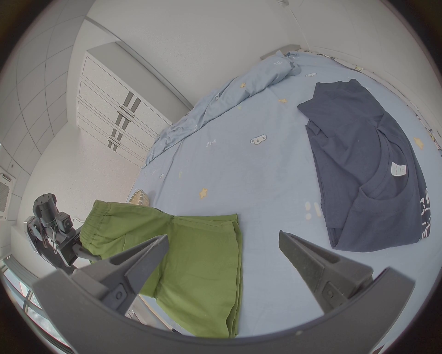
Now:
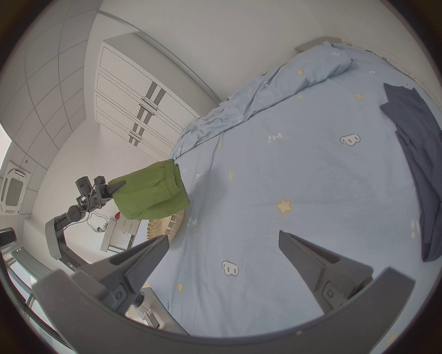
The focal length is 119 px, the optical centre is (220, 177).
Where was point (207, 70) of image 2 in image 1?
[180, 79]
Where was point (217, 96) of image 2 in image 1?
[190, 102]
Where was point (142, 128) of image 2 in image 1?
[120, 134]
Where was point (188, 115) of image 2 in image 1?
[161, 122]
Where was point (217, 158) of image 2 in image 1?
[175, 161]
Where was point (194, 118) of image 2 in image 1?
[167, 124]
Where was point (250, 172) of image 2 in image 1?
[190, 170]
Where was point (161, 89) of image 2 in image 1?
[137, 98]
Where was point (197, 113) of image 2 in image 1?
[169, 120]
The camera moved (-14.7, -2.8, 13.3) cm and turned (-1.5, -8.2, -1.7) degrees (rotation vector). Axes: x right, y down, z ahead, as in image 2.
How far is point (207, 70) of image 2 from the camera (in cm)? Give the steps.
In image 1: (180, 79)
Lens distortion: too large to triangulate
Depth ≈ 116.0 cm
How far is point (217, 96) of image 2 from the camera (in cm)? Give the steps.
In image 1: (190, 102)
Lens distortion: too large to triangulate
Depth ≈ 145.8 cm
